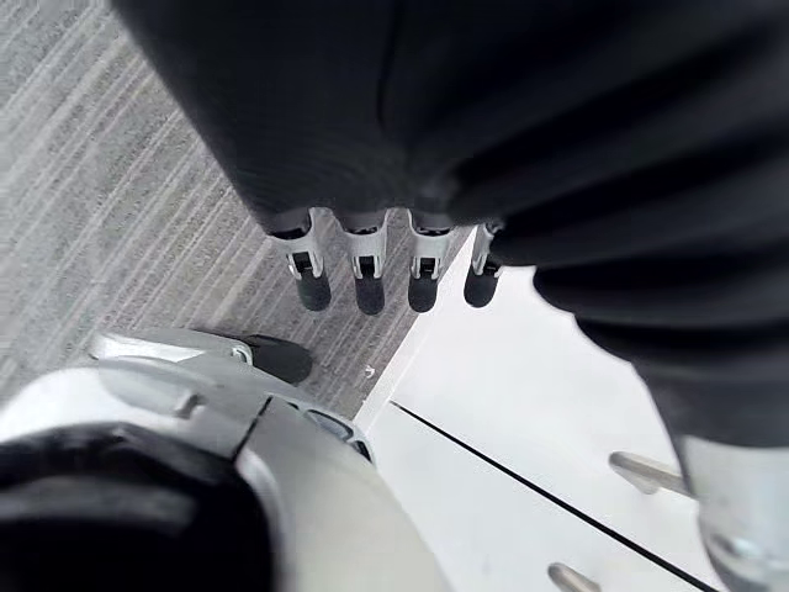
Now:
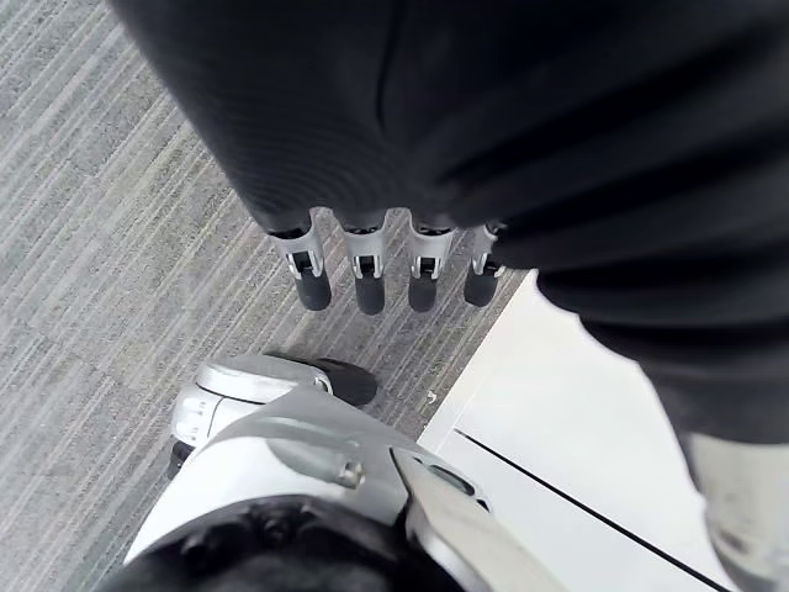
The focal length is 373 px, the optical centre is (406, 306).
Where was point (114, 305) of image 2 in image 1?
[10, 279]
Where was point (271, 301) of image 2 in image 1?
[194, 274]
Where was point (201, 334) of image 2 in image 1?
[114, 311]
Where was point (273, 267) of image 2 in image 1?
[193, 236]
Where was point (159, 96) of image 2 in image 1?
[55, 45]
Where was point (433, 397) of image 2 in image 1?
[371, 371]
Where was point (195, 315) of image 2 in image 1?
[106, 289]
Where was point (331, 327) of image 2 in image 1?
[261, 302]
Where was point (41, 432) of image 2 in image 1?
out of view
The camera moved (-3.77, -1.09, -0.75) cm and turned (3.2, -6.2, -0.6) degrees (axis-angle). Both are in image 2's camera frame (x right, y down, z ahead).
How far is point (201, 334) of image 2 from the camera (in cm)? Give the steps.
In image 1: (114, 311)
Lens distortion: small
With the camera's turn undone = (114, 311) rotated by (-3.2, 6.2, 0.6) degrees = (174, 328)
Disparity in x = 174 − 201 = -27 px
Pixels from centre = 174 − 406 = -232 px
Depth = (focal length × move right − pixels from centre × move ahead) / disparity = (373 × (-3.77) − (-232) × (-0.75)) / (-27) = (-1406.21 − 174) / (-27) = -1580.21 / (-27) = 58.5 cm
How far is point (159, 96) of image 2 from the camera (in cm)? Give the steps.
In image 1: (55, 45)
Lens distortion: too large to triangulate
Estimated depth ≈ 57.2 cm
